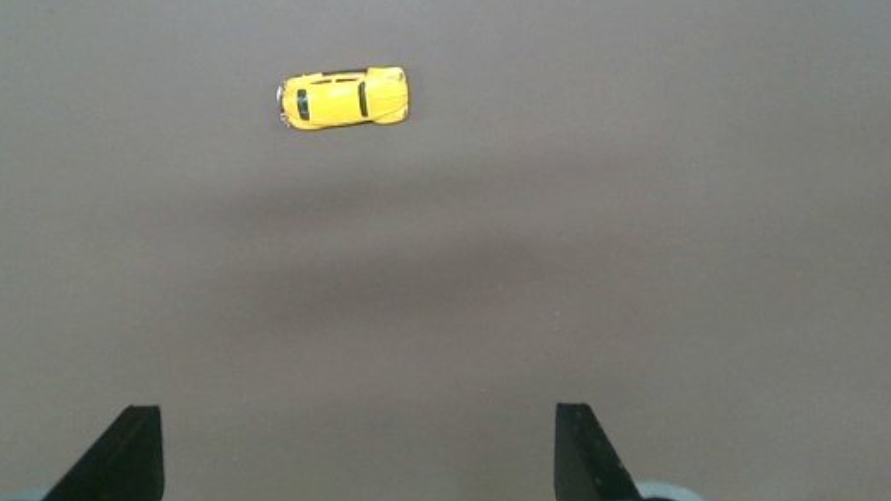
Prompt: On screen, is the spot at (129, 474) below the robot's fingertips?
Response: yes

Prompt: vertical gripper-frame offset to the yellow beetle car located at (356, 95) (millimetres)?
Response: up 83 millimetres

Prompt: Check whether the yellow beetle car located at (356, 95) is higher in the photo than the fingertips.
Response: yes

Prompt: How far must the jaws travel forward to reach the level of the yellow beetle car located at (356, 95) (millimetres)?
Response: ~397 millimetres

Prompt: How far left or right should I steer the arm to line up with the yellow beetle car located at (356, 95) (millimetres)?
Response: left 28 millimetres

